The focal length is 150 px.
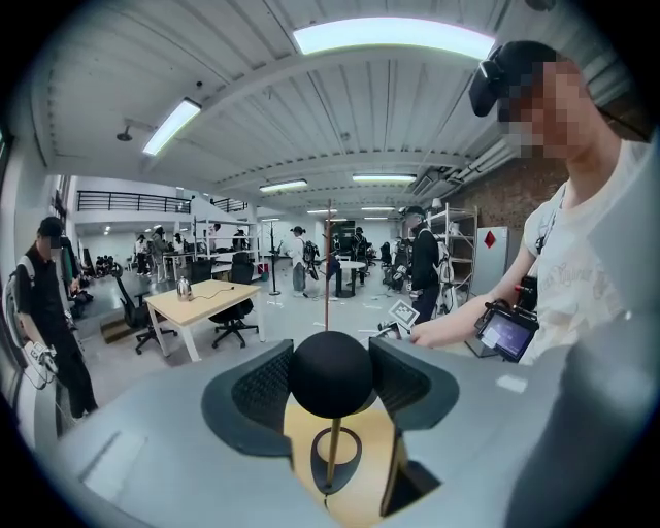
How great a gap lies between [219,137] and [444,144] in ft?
11.28

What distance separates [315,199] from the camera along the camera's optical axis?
468.6 cm

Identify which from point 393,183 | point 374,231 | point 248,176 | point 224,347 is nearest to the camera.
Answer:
point 224,347

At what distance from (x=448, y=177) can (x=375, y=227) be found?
3008mm

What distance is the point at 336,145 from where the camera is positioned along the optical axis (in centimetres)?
222.3

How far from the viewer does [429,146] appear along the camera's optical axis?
188.0 centimetres

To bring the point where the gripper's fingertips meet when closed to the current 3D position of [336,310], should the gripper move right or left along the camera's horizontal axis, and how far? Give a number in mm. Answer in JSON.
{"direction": "right", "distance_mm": 150}

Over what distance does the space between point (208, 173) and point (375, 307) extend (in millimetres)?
4583

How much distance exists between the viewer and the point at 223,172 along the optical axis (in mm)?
2792

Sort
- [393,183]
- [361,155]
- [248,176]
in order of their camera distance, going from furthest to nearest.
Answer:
[393,183] > [248,176] > [361,155]

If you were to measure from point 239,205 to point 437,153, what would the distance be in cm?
659.7

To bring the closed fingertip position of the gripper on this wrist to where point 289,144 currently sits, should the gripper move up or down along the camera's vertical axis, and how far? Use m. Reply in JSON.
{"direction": "up", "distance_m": 1.964}

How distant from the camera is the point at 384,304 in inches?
121.05

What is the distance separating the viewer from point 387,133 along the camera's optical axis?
1.79 m

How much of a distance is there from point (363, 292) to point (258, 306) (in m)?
2.71

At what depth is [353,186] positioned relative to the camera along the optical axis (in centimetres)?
406.7

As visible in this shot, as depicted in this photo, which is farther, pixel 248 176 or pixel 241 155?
pixel 248 176

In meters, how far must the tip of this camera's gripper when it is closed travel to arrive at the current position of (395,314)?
0.30

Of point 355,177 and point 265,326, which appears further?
point 355,177

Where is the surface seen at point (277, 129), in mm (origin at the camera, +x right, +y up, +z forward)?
(-696, 1850, 1723)

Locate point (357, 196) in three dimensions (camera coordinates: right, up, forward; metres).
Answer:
(0.919, 2.096, 4.675)

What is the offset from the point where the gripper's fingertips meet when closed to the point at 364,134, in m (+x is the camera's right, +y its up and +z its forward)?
(0.524, 1.932, 1.772)

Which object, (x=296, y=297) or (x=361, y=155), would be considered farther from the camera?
(x=296, y=297)

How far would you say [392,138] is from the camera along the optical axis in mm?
1893

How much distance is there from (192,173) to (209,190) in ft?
2.39

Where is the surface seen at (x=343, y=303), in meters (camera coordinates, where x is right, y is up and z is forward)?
(0.322, -0.846, 3.141)

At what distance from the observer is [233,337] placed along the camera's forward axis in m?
1.81
